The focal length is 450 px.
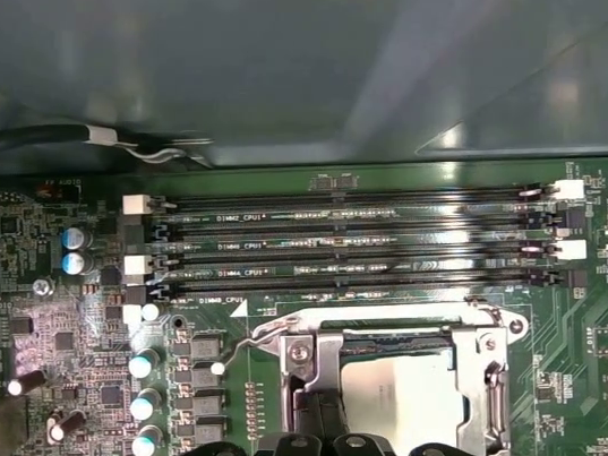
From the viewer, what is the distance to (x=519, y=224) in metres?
0.168

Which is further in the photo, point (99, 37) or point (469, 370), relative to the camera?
point (469, 370)

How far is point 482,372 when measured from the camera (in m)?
0.165

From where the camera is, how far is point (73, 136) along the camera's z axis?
116 millimetres

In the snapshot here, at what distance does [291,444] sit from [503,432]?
10.1 centimetres

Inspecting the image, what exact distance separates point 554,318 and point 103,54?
0.573ft

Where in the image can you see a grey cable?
[68, 138]

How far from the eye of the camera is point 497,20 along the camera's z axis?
0.220 ft

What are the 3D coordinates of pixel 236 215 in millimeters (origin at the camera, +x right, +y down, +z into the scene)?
(-25, -5, 168)

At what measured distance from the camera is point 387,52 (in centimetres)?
7.9

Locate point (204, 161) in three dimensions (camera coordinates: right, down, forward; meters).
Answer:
(-0.037, -0.025, 0.167)

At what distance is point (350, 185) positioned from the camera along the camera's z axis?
0.170 metres

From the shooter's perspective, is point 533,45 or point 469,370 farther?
point 469,370

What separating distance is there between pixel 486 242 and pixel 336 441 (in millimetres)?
97

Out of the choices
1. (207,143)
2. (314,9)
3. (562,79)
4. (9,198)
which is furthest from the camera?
(9,198)

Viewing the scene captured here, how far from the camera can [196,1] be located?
0.062 metres

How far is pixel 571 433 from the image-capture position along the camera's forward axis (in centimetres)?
17.2

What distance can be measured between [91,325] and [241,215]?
0.071 meters
